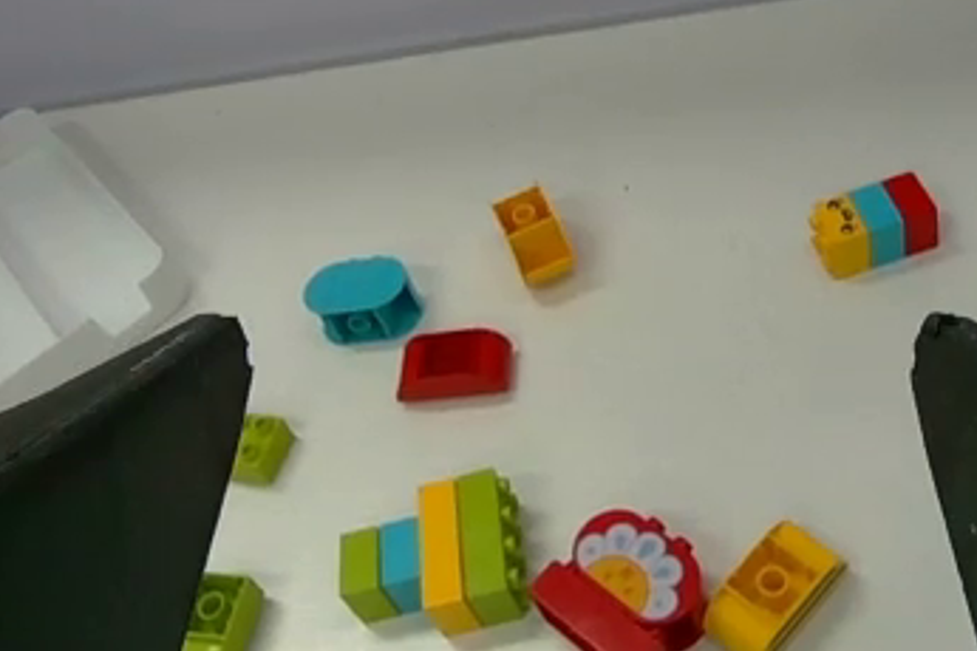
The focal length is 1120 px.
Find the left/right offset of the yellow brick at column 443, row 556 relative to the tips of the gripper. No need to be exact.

left 6cm

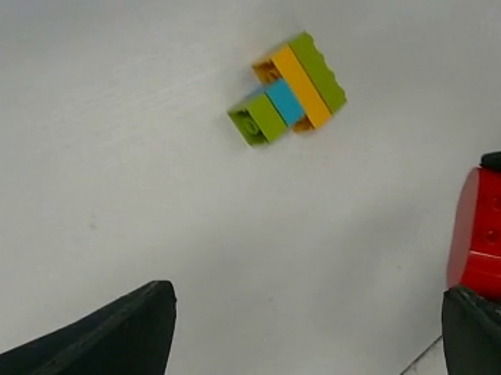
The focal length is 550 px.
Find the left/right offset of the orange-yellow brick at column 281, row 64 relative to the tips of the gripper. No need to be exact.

left 3cm

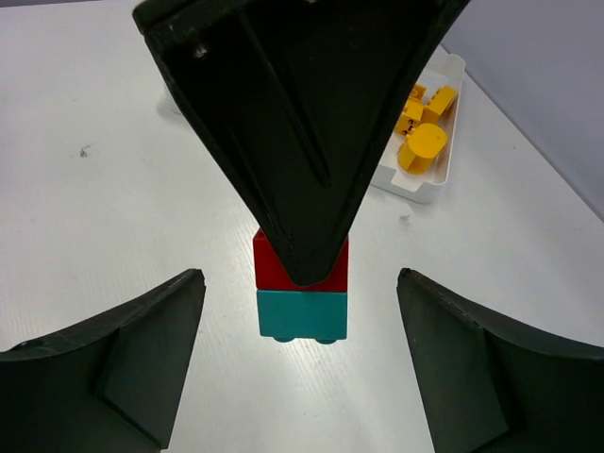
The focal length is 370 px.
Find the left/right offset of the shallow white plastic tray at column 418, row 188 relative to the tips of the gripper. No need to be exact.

right 13cm

